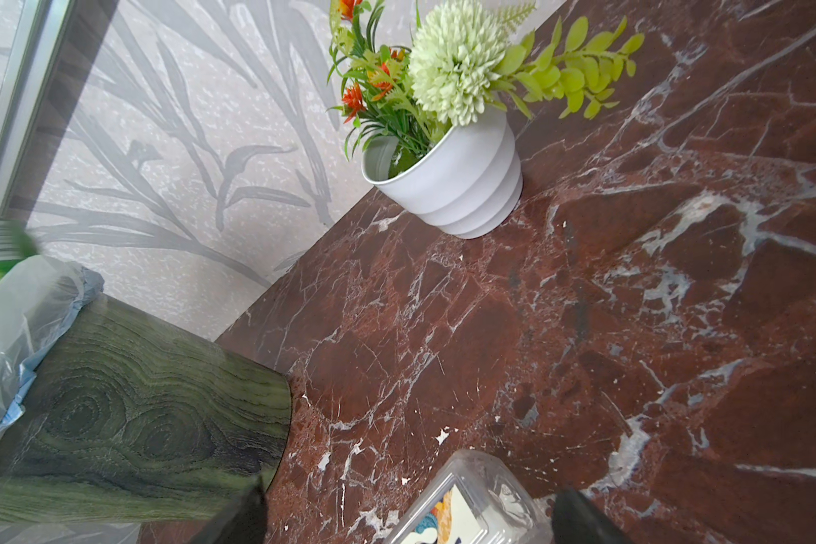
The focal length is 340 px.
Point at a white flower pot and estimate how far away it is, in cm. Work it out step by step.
Location: (459, 188)
Edge pixels: (391, 197), (519, 161)
Size in pixels = sqrt((519 - 391)^2 + (197 - 161)^2) = 133 px
True size: about 11.9 cm
Distance = focal length * true size / size in pixels = 340 * 11.9 / 133 = 30.4 cm
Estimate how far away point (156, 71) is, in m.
0.43
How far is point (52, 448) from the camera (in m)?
0.29
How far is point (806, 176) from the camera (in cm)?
19.4
